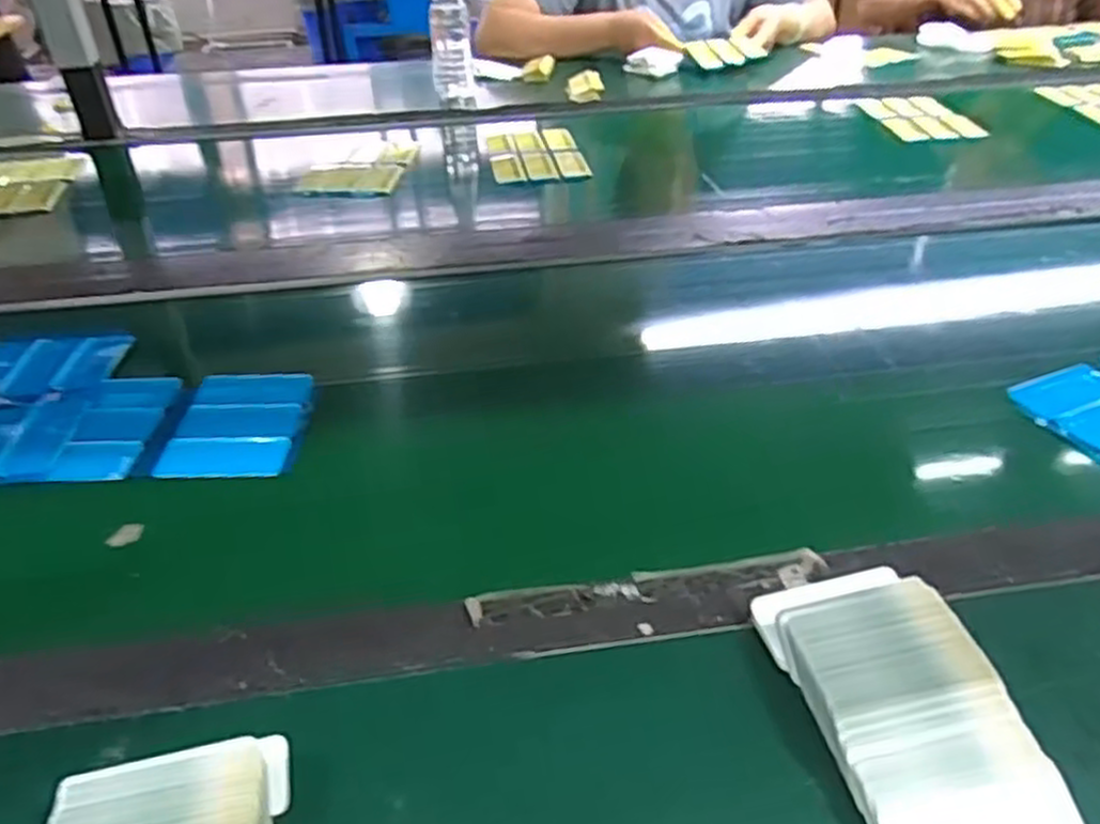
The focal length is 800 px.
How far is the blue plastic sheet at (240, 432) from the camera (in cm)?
57.5
